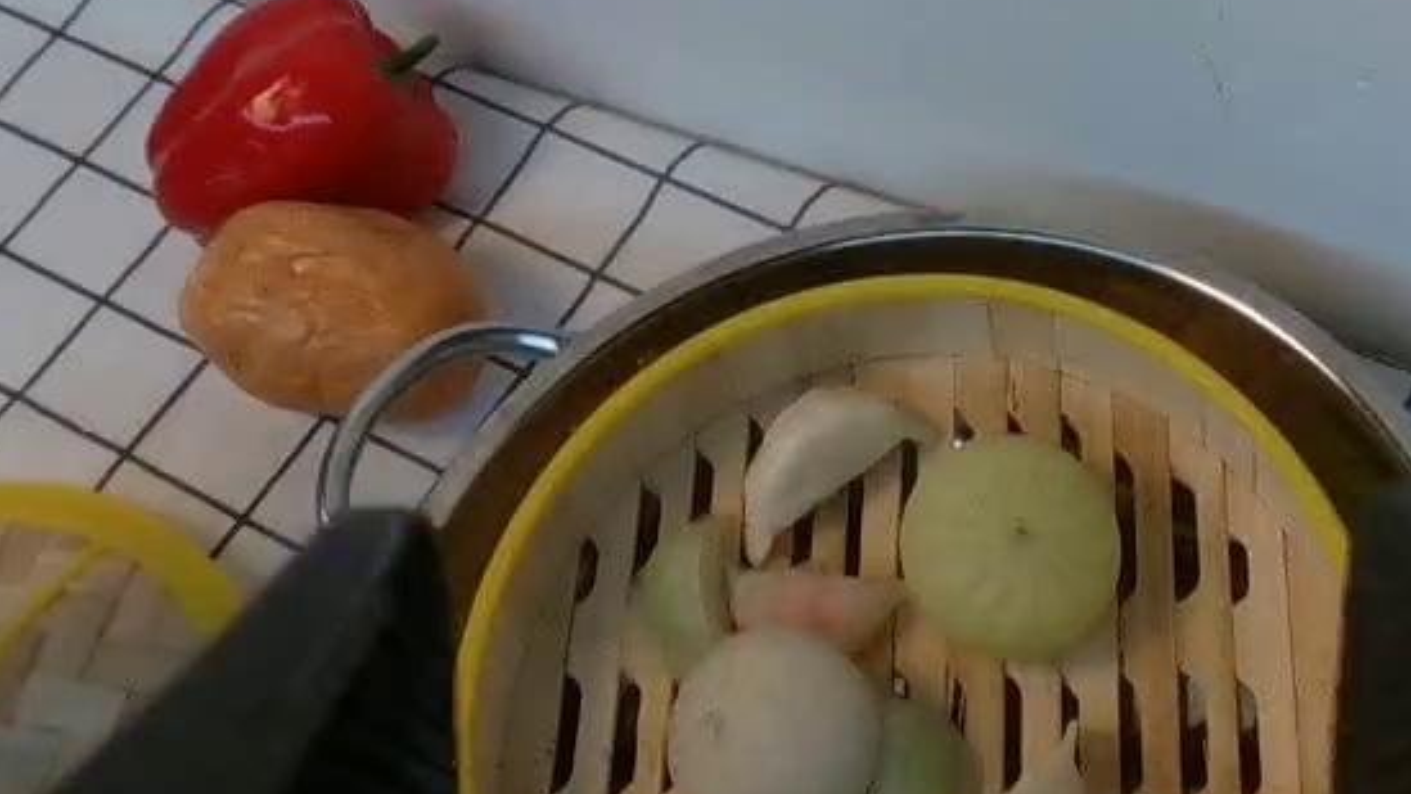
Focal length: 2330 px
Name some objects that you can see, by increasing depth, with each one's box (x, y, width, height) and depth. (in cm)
round beige vegetable: [900, 437, 221, 223]; 55.1 cm
round beige vegetable: [635, 516, 103, 160]; 57.6 cm
brown potato: [180, 203, 306, 216]; 67.9 cm

